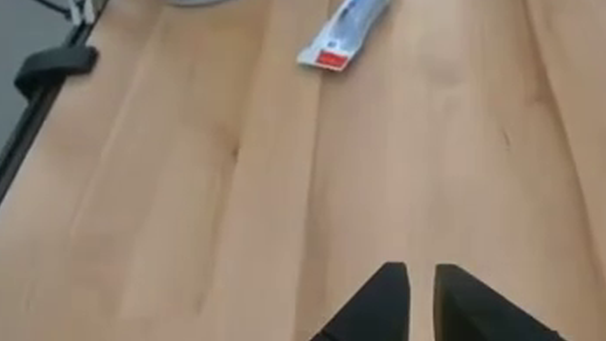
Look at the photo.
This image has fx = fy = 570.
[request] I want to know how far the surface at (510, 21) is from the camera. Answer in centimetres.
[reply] 35.6
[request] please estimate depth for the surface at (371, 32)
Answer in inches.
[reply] 15.1
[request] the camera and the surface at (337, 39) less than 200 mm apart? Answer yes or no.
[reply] no
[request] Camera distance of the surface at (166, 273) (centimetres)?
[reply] 29.7
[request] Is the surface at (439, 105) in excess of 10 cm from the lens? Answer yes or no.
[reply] yes
